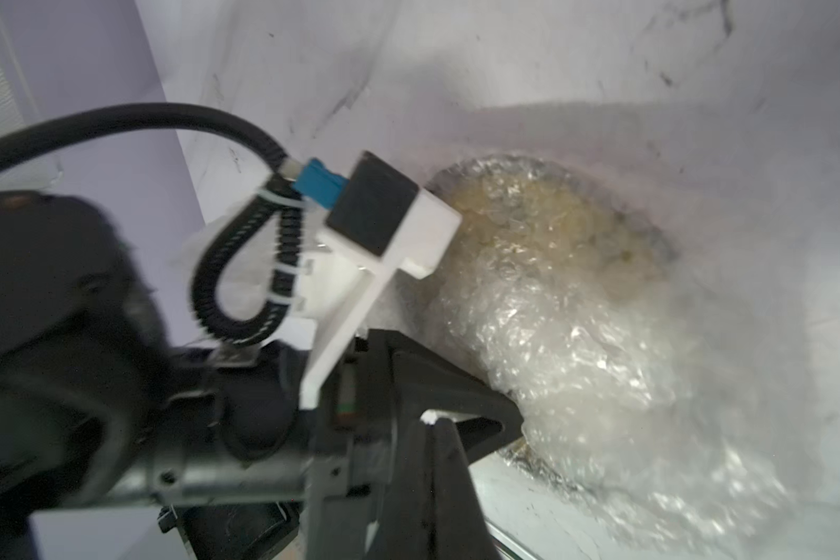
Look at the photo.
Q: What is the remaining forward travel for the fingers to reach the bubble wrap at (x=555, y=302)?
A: Roughly 7.7 centimeters.
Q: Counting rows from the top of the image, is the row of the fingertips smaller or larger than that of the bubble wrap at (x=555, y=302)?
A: Larger.
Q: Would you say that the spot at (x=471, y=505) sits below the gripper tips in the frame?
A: Yes.
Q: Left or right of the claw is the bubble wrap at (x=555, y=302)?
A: Right.
